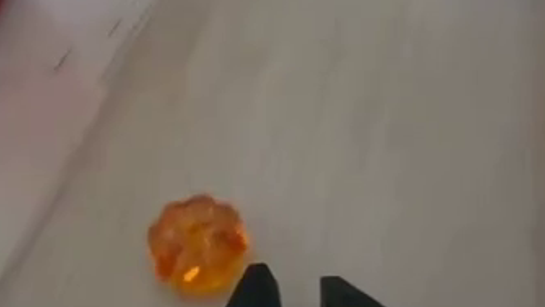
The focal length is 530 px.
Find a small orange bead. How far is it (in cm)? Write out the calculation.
Pixel: (196, 232)
Edge pixels: (153, 259), (246, 232)
Apparent span = √((246 − 153)² + (259 − 232)²) = 97 px
Real span ≈ 2.3 cm
Distance = focal length × real span ÷ apparent span = 530 × 2.3 ÷ 97 = 12.6 cm
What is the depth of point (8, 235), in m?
0.141
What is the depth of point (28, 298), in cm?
13.0
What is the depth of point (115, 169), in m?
0.153
